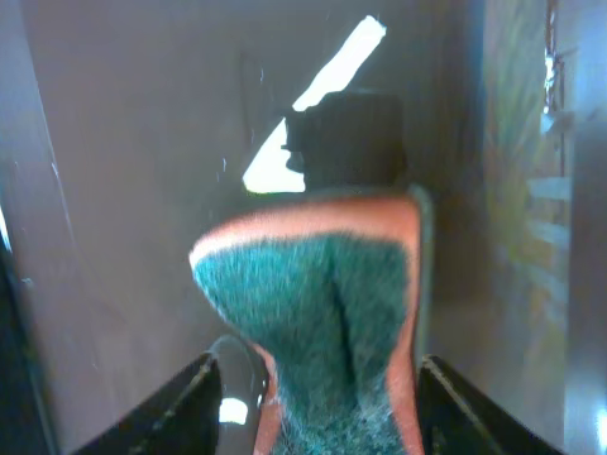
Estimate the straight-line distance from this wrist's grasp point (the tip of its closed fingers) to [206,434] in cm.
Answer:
2.6

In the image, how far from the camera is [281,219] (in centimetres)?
9.2

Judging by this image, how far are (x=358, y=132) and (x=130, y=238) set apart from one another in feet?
0.228

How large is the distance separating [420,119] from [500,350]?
0.069 meters

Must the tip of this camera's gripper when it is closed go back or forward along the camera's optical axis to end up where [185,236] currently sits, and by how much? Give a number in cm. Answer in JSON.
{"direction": "forward", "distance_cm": 2.0}

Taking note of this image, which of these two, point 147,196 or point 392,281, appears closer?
point 392,281

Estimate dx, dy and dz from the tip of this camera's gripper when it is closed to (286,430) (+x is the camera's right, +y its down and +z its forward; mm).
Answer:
(-7, 14, 4)

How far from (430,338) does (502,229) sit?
3.6 centimetres

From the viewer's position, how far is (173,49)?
10.4 centimetres

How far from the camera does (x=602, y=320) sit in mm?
109

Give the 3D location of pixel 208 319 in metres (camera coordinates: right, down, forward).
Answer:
(-0.028, 0.027, 0.120)

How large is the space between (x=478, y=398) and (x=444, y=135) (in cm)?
6.3

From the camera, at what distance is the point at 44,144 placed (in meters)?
0.112

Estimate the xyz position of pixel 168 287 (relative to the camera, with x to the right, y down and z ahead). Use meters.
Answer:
(-0.039, 0.017, 0.119)

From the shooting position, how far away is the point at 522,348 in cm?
11.3

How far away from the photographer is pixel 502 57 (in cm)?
9.7

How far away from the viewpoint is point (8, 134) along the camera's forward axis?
0.370ft

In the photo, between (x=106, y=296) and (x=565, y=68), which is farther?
(x=106, y=296)

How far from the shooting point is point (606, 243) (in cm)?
10.5

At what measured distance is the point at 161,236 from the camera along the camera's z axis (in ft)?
0.380

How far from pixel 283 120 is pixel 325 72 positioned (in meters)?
0.016

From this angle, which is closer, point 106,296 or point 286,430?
point 286,430

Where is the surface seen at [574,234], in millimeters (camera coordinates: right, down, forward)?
(72, 2, 105)

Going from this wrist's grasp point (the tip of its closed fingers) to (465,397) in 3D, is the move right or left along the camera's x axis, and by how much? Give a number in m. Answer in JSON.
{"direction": "right", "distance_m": 0.025}
